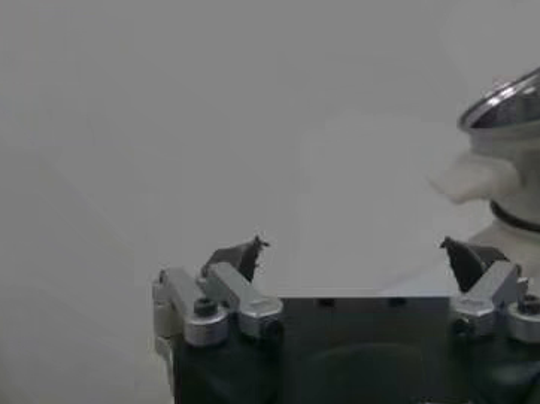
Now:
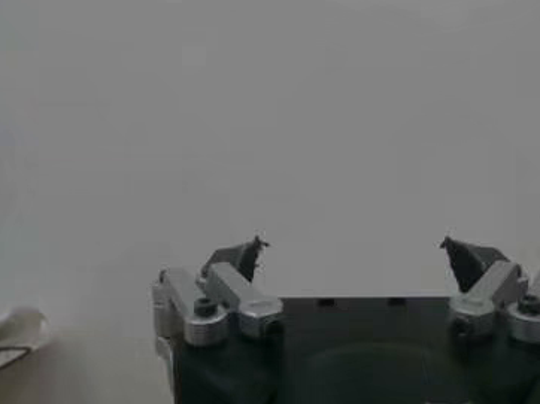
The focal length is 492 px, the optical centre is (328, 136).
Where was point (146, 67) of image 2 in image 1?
out of view
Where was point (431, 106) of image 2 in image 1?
[343, 21]
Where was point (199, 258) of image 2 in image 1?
[100, 200]
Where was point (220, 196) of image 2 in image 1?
[117, 130]
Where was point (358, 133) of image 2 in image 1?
[266, 53]
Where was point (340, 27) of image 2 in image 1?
out of view
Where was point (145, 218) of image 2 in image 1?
[32, 161]
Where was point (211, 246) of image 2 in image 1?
[112, 186]
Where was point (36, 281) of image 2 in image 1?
out of view
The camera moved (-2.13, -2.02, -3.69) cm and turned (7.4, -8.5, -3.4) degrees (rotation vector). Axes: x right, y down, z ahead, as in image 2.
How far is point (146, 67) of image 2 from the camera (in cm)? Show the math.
In image 1: out of view, so can't triangulate
Estimated depth ≈ 66.3 cm
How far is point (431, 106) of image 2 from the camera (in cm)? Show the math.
In image 1: (343, 21)
Lens distortion: small
Without the rotation = (343, 21) rotated by (-7.4, 8.5, 3.4) degrees = (421, 88)
Shift in y = 88 - 106 = -18 px
Pixels from centre = 88 - 136 = -48 px
Depth = (focal length * move down - pixels from centre * move ahead) / shift = (492 * (-2.02) - (-48) * (-3.69)) / (-18) = (-993.84 - 177.12) / (-18) = -1170.96 / (-18) = 65.1 cm
